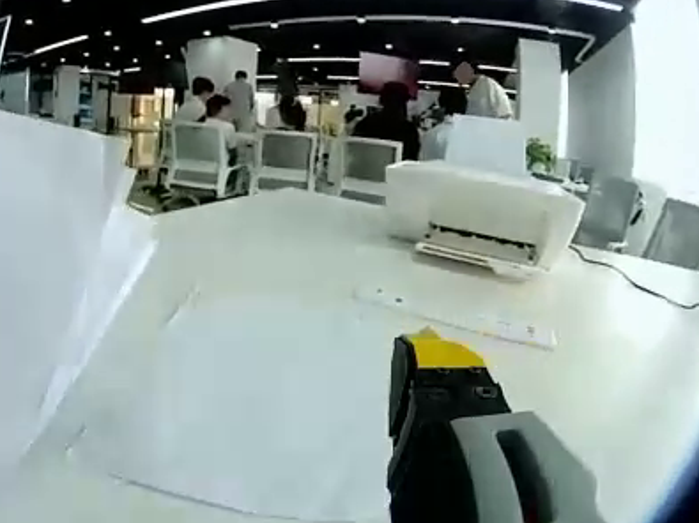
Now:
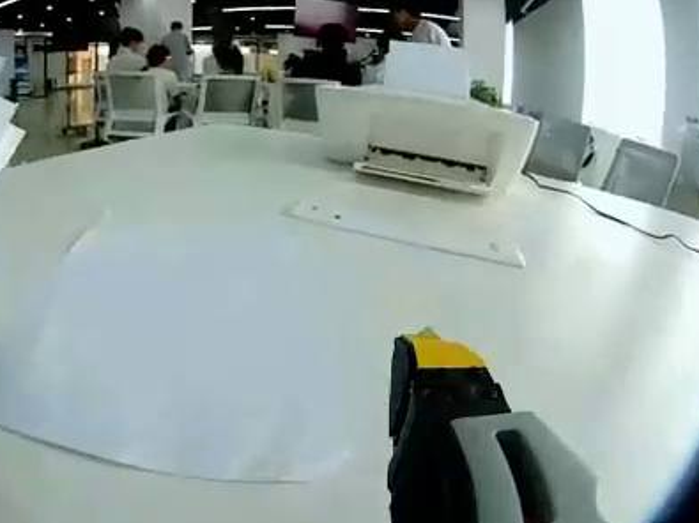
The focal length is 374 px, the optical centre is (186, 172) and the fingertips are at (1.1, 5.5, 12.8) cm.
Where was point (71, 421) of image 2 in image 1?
[174, 471]
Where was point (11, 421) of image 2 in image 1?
[126, 469]
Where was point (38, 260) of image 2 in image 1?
[138, 330]
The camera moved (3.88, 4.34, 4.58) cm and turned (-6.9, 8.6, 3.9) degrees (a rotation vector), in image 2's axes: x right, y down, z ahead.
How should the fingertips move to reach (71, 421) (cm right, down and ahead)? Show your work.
In image 1: (174, 471)
Lens distortion: too large to triangulate
Estimated depth ≈ 14.5 cm
Right of the camera ≈ -5.6 cm
Down from the camera ≈ 12.1 cm
Offset = (right, down, depth) − fingertips = (-5.6, 12.1, 14.5) − (1.1, 5.5, 12.8) = (-6.7, 6.6, 1.7) cm
Would the fingertips close on that exact spot? no
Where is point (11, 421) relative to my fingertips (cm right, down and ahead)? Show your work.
In image 1: (126, 469)
Lens distortion: too large to triangulate
Estimated depth ≈ 13.7 cm
Right of the camera ≈ -8.5 cm
Down from the camera ≈ 12.1 cm
Offset = (right, down, depth) − fingertips = (-8.5, 12.1, 13.7) − (1.1, 5.5, 12.8) = (-9.6, 6.6, 0.9) cm
Would the fingertips close on that exact spot? no
